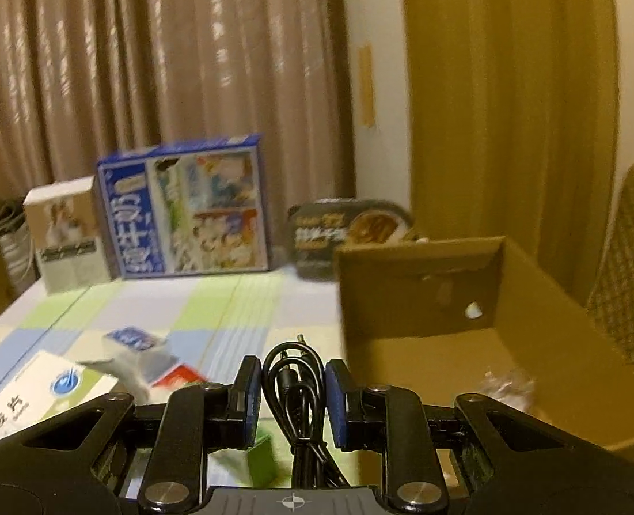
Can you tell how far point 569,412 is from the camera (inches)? around 13.0 in
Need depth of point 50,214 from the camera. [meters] around 0.635 m
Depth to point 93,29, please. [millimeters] around 1281 mm
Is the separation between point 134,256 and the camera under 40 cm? no
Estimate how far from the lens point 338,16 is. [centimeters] around 135.6 cm
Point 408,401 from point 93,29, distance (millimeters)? around 1705 mm
